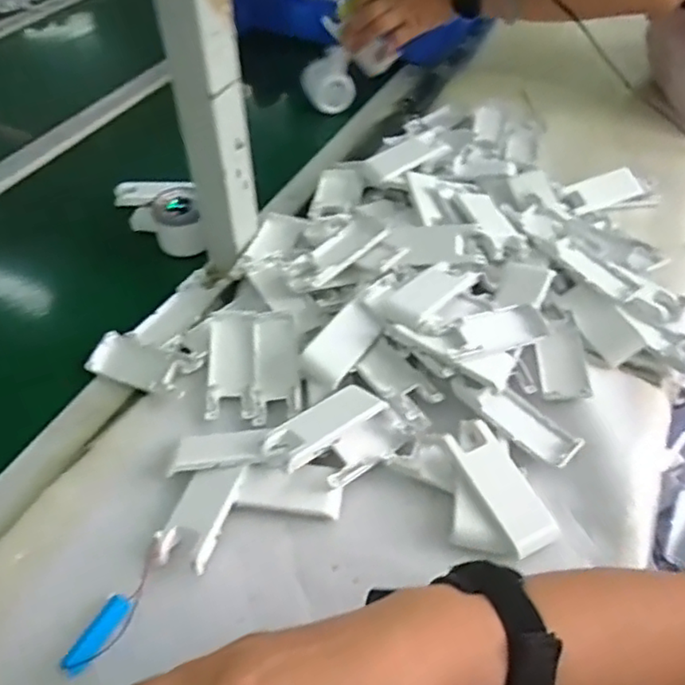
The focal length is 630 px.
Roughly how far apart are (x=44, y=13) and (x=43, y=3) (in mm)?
30

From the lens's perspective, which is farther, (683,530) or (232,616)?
(683,530)

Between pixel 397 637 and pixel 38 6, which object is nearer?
pixel 397 637

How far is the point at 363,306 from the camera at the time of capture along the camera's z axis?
1.758ft

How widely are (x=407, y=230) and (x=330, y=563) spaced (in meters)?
0.306

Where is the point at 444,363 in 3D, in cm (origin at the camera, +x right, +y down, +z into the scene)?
(8.1, 1.7, 49.8)

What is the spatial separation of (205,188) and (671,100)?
619mm

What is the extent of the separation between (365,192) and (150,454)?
38.0 cm

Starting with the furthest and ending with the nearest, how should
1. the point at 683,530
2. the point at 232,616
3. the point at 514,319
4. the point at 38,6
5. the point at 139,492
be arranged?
1. the point at 38,6
2. the point at 683,530
3. the point at 514,319
4. the point at 139,492
5. the point at 232,616

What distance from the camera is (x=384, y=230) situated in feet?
1.922

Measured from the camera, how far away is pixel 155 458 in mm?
479

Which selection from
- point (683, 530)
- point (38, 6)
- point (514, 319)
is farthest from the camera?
point (38, 6)

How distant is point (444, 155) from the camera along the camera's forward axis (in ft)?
2.331

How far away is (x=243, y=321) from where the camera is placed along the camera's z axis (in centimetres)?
54.9

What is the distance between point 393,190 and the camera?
692 mm

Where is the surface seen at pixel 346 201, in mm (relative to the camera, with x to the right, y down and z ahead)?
(5, -149, 666)

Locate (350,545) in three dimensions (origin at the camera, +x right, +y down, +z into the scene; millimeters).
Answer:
(6, 145, 449)

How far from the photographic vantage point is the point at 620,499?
0.468 meters

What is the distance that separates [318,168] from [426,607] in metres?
0.564

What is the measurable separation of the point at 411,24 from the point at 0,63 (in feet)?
2.196

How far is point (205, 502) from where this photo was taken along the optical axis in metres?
0.452

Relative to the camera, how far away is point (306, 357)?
1.694 ft

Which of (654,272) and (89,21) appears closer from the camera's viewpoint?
(654,272)
